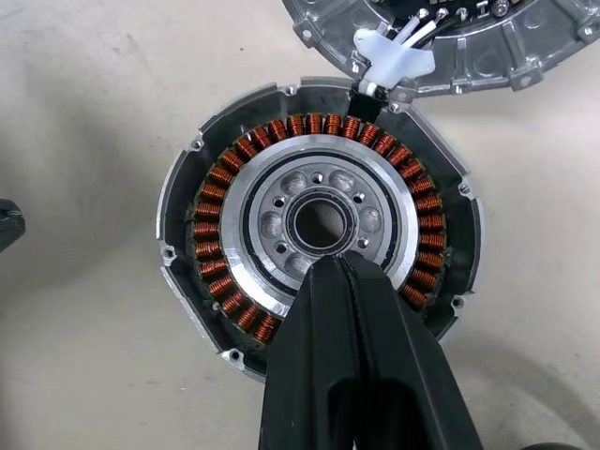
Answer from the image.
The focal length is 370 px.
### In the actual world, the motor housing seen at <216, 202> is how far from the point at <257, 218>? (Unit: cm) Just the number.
1.5

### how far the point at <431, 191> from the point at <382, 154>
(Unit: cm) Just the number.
2.0

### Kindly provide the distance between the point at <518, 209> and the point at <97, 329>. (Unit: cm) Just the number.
15.5

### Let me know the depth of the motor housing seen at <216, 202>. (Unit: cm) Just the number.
11.4

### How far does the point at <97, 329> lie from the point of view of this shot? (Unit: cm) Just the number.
12.2

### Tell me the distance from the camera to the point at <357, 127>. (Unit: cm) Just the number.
12.2

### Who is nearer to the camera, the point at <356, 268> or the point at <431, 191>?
point at <356, 268>

